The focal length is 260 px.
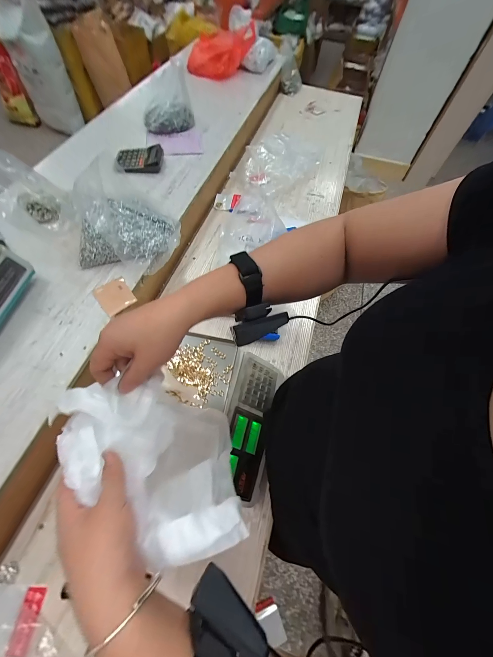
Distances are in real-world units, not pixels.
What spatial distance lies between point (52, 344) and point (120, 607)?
1.631ft

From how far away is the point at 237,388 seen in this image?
0.52 meters

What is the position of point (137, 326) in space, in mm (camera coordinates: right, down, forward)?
(-113, -3, 267)

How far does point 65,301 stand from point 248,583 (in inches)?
25.68

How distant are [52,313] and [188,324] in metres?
0.47

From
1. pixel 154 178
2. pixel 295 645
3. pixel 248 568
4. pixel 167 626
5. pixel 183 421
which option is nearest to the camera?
pixel 167 626

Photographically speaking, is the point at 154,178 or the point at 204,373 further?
the point at 154,178

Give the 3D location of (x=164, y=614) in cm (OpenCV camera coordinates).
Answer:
(-6.7, 23.3, 21.1)

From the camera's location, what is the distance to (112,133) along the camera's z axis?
0.98 m

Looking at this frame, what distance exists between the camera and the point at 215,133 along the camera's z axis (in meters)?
1.09

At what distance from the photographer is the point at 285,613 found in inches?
39.45

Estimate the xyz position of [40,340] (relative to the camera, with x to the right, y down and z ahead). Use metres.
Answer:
(-0.434, 0.025, 0.544)

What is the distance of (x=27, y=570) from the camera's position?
447mm

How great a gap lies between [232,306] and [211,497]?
214 mm

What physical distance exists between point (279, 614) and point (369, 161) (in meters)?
2.81

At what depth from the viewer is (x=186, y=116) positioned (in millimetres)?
940

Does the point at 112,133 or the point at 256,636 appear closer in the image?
the point at 256,636

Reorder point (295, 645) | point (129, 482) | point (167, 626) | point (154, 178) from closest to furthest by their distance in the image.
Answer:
point (167, 626) < point (129, 482) < point (154, 178) < point (295, 645)

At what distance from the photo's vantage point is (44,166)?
3.567ft

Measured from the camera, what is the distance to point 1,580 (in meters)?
0.42

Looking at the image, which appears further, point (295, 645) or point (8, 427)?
point (295, 645)

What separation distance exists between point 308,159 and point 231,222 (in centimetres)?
42.4

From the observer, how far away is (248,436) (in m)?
0.51
